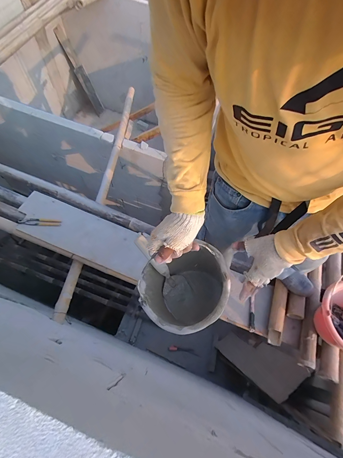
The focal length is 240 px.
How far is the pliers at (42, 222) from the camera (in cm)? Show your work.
Edges: (18, 221), (61, 223)
True span across the line of sight ≈ 23.7 cm
Span in the image = √((61 - 18)² + (223 - 221)²) = 43 px
Distance from the camera = focal length · true span / span in the image = 240 · 23.7 / 43 = 132.3 cm
